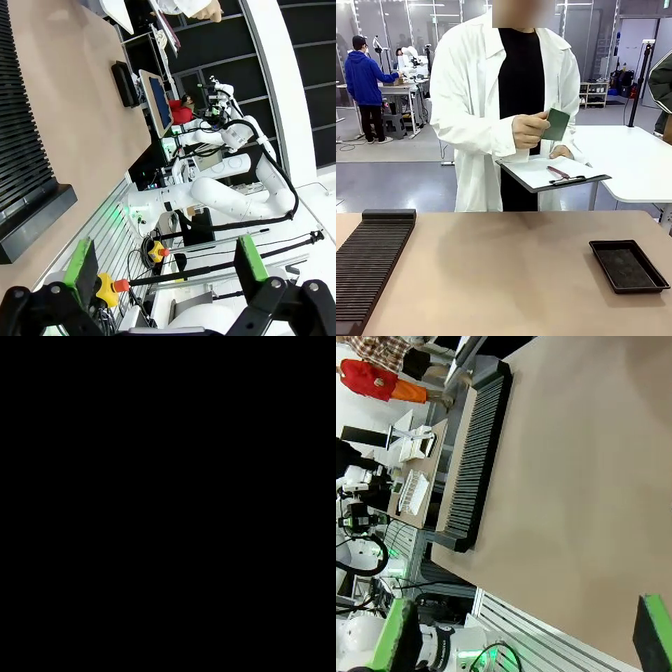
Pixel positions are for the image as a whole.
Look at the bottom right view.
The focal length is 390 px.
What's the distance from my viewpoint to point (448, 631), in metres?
1.027

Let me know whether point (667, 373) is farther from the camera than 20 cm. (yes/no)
Yes

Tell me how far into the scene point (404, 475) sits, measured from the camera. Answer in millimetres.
2537

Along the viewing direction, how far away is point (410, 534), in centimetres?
215.4

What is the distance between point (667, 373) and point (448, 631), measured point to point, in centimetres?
85.0

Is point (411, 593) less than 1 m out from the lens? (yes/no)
No

